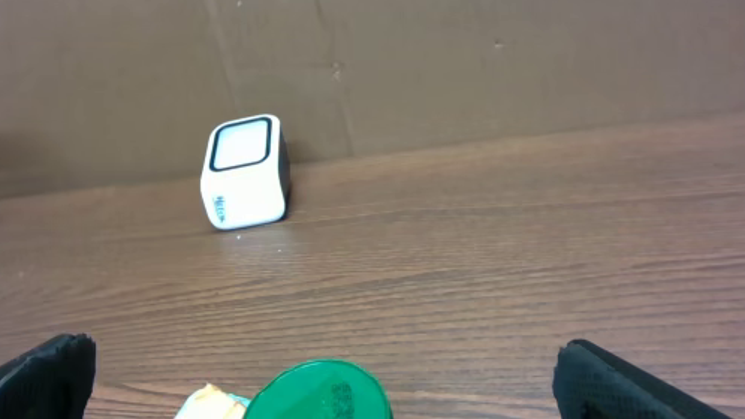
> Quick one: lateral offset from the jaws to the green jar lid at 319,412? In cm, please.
left by 0.3 cm
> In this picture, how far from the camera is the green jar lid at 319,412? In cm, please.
20.4 cm
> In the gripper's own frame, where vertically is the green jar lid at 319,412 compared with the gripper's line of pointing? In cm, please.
down by 10.1 cm
